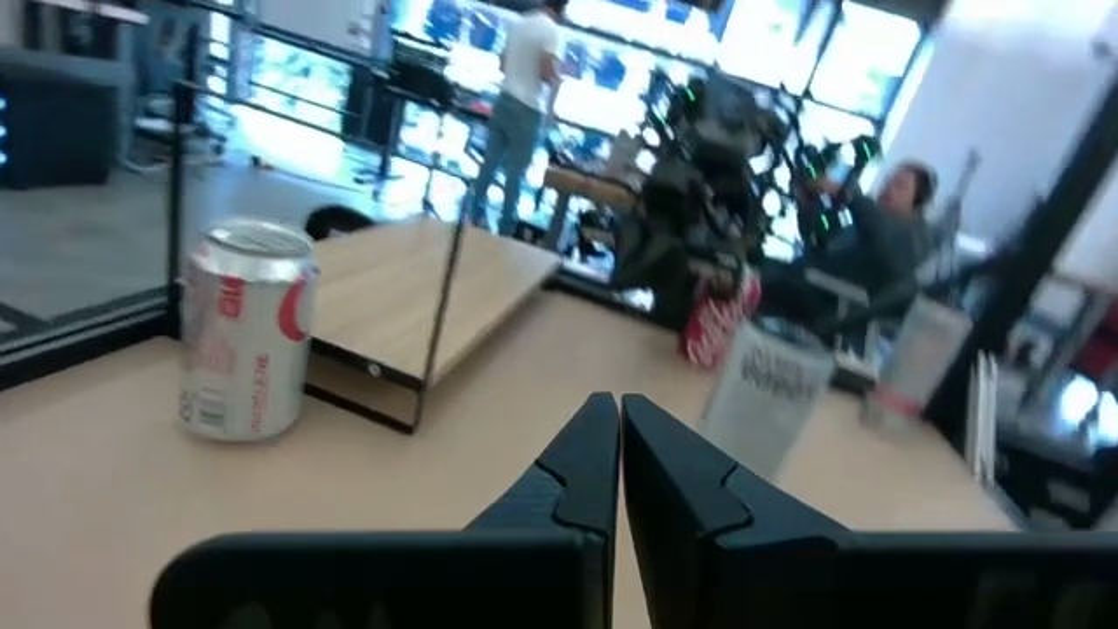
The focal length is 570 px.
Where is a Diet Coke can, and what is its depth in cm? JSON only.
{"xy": [250, 278], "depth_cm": 28.8}
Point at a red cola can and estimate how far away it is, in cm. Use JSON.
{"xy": [720, 311], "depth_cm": 62.8}
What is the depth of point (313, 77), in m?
3.980
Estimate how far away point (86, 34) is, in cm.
289.2
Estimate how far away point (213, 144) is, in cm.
371.1
